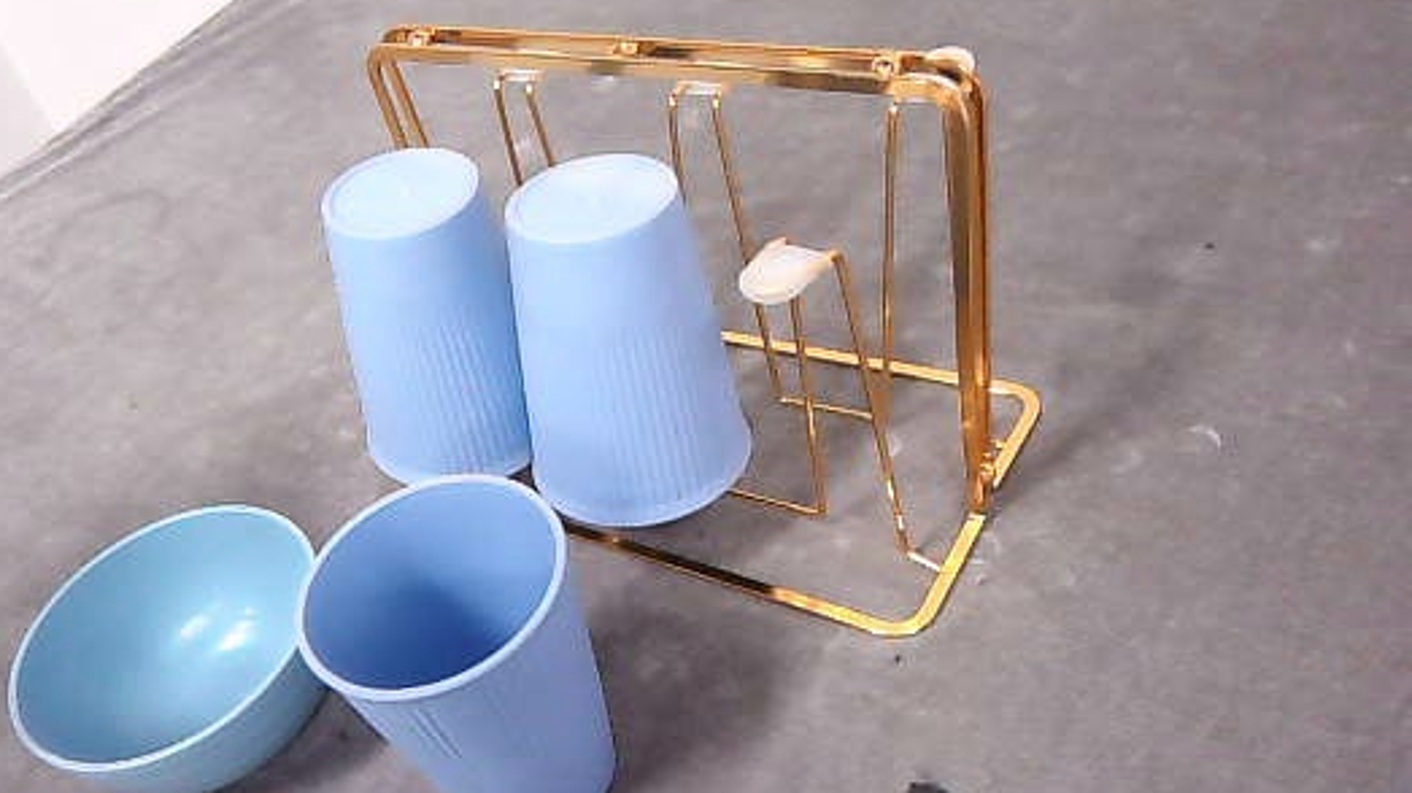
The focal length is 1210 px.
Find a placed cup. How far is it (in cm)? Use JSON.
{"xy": [436, 616], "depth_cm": 40.1}
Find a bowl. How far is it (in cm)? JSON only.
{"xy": [160, 678], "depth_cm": 48.9}
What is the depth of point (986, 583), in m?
0.425
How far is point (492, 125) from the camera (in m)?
0.749
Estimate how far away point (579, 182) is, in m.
0.399
